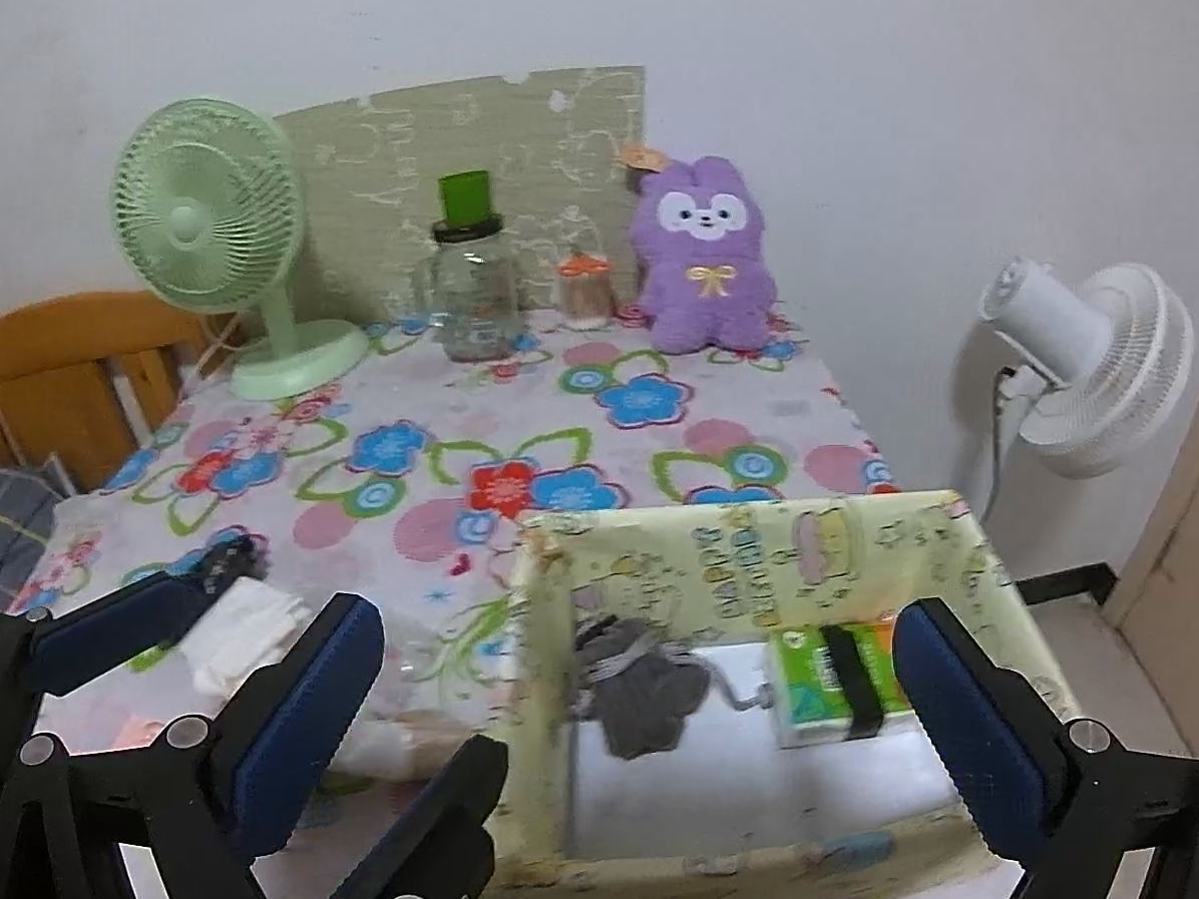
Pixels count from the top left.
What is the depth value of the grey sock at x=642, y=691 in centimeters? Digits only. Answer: 24.0
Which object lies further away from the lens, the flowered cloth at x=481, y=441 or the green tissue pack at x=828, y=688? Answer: flowered cloth
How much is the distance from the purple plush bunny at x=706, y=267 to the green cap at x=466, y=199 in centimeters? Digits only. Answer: 23.7
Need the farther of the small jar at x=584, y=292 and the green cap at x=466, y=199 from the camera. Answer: small jar
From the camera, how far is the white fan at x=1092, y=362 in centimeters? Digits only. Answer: 56.8
